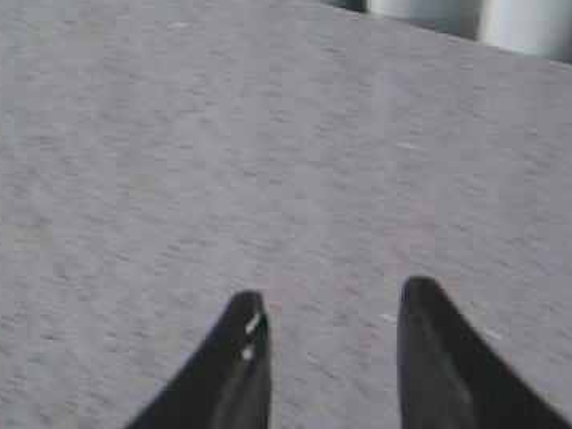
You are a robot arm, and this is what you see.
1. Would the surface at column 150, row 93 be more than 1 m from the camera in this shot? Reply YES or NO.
NO
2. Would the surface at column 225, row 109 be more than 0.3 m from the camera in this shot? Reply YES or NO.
YES
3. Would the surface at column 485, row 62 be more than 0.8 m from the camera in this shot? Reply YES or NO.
NO
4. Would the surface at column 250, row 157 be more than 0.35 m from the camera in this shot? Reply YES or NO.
YES
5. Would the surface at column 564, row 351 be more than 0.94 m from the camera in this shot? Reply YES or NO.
NO
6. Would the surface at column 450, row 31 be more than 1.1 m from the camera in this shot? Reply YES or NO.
NO
